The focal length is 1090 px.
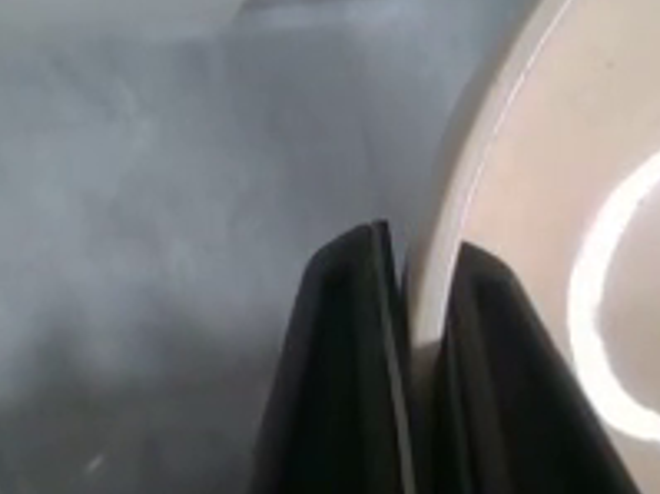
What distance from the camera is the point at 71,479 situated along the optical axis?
2.343 ft

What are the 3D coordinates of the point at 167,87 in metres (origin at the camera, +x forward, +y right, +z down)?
(0.777, -0.115, -0.112)

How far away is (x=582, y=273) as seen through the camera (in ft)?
0.540

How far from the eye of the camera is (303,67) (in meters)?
0.816

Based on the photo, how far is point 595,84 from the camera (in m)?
0.145

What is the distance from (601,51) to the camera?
0.141m

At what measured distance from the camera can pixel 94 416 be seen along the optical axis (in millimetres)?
725

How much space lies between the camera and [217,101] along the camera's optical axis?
2.588ft

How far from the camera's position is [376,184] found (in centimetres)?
82.3

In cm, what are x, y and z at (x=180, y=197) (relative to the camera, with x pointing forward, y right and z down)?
(77.0, -10.5, -3.4)

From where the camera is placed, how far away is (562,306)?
0.164m
